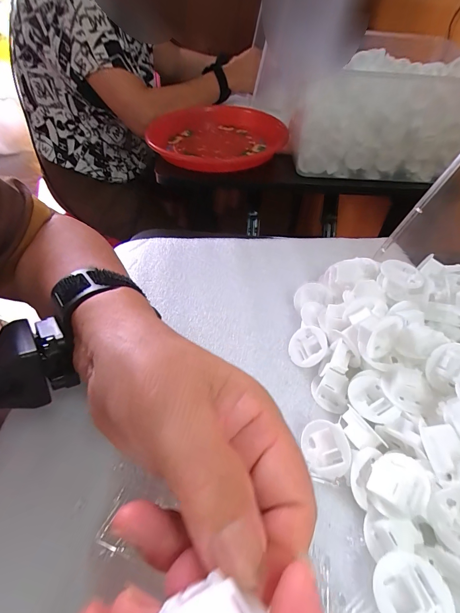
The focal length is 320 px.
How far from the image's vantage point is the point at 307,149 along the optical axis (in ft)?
1.62

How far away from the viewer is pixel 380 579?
0.518 ft

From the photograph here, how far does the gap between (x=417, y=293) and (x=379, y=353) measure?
0.192 feet

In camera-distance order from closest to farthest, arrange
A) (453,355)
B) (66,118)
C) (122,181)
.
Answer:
(453,355), (66,118), (122,181)

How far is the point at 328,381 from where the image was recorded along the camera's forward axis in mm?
231

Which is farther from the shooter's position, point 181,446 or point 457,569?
point 457,569

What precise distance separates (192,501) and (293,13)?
31.04 inches

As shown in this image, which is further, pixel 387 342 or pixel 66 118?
pixel 66 118

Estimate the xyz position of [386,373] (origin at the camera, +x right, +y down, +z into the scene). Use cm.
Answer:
(10.7, 4.6, 21.9)

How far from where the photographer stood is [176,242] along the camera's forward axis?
0.35 meters

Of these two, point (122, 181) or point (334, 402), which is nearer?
point (334, 402)

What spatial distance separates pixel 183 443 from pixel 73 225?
9.77 inches

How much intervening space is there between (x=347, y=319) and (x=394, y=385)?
0.06 m

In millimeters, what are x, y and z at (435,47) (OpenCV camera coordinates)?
(336, -425, 523)

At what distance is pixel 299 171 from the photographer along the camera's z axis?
1.675ft

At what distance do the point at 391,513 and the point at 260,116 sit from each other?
25.32 inches

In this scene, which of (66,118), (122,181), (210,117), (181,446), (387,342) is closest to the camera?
(181,446)

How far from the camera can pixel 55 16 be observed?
563mm

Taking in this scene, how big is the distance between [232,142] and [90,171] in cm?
39.4

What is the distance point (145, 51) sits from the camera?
0.78m

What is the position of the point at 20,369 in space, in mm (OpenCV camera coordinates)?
(-113, 34, 173)

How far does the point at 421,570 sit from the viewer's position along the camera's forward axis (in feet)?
0.51

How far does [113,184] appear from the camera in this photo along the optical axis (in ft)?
2.64
